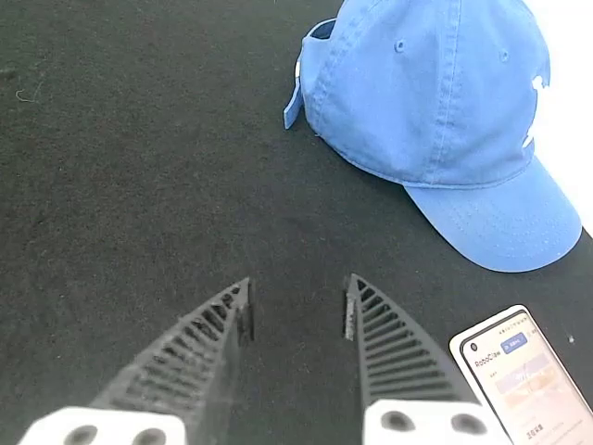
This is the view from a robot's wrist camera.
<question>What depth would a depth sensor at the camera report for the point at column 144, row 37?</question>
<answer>Around 31.0 centimetres.</answer>
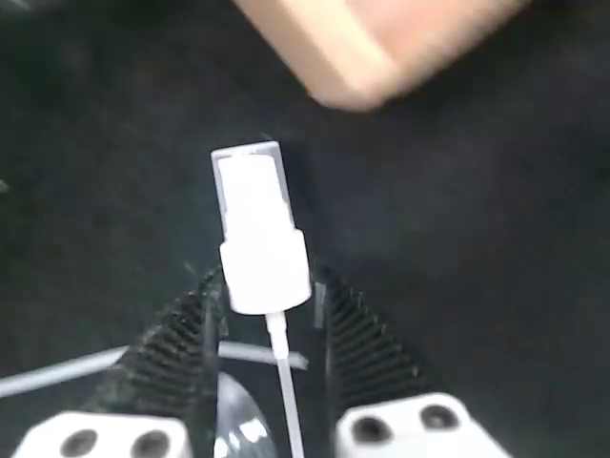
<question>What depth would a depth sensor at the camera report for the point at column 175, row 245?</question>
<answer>Around 13.9 centimetres.</answer>
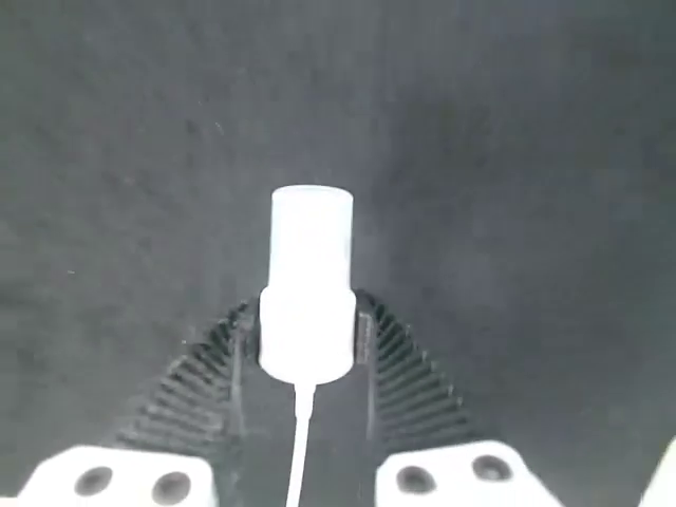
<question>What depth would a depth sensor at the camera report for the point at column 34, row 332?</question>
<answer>Around 16.6 centimetres.</answer>
